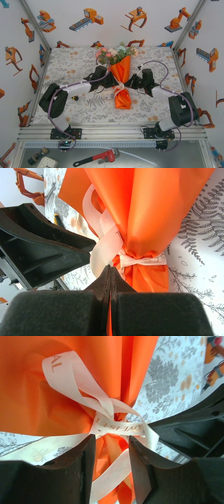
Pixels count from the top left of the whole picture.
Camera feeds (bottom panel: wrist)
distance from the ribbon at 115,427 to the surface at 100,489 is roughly 9.0 cm
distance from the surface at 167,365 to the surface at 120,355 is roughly 26.2 cm
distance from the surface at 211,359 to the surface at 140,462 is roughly 64.3 cm
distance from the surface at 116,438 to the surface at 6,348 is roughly 15.1 cm
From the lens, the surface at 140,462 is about 7.8 cm away.
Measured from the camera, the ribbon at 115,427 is 16.1 cm away.
